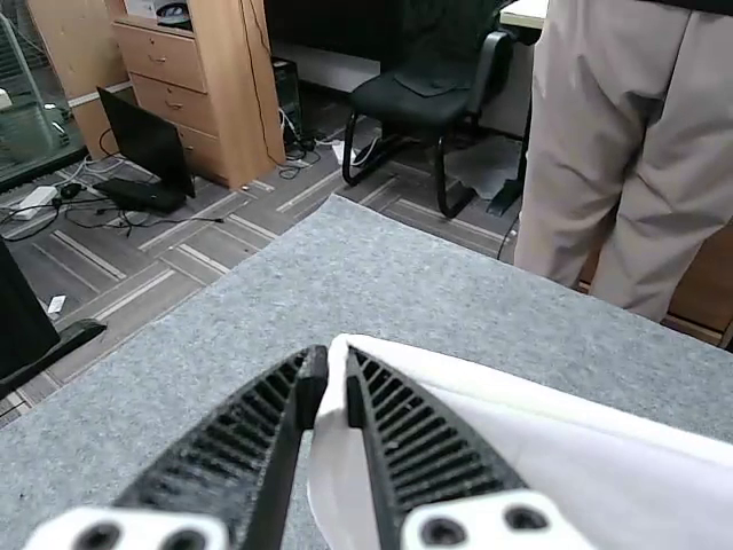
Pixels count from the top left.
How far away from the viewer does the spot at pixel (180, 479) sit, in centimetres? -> Its depth is about 8.4 cm.
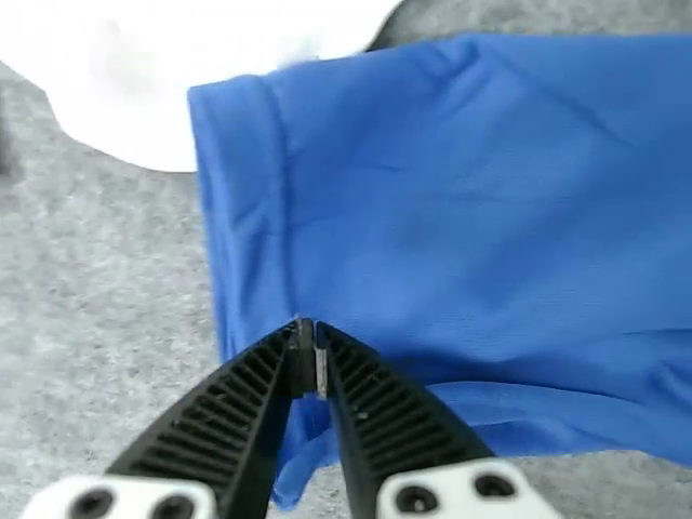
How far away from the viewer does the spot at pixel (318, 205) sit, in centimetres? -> Its depth is about 15.7 cm.
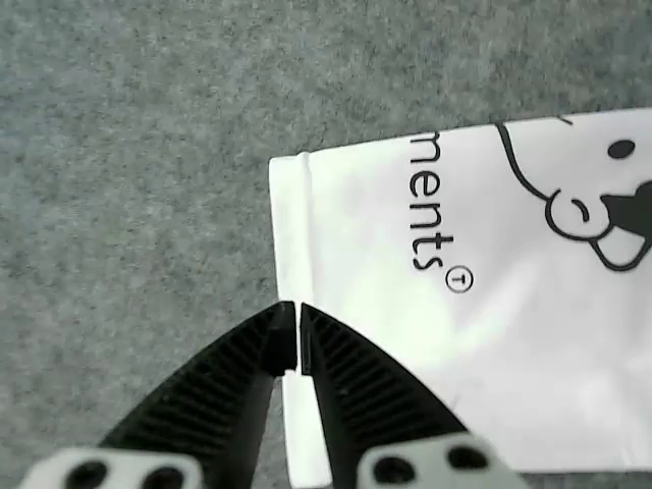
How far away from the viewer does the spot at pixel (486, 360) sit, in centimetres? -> Its depth is about 20.6 cm.
